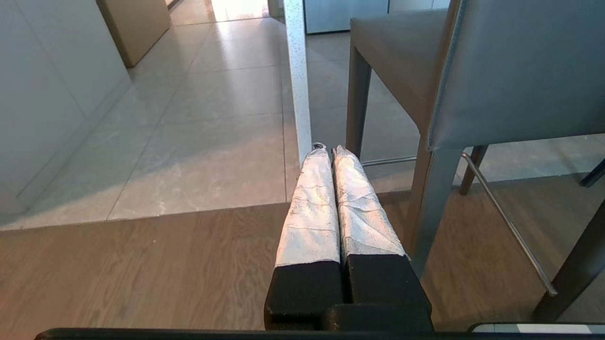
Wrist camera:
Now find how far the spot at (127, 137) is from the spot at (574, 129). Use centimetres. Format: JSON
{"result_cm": 156.1}
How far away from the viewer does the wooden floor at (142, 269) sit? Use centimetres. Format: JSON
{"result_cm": 87.7}
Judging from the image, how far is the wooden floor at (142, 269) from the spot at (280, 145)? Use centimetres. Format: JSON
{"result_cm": 68.7}
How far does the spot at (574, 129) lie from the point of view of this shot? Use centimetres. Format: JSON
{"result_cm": 35.2}
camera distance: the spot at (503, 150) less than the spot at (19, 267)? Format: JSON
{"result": false}
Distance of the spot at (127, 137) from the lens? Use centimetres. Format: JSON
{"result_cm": 141.2}
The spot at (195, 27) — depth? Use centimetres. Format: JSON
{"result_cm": 272.2}
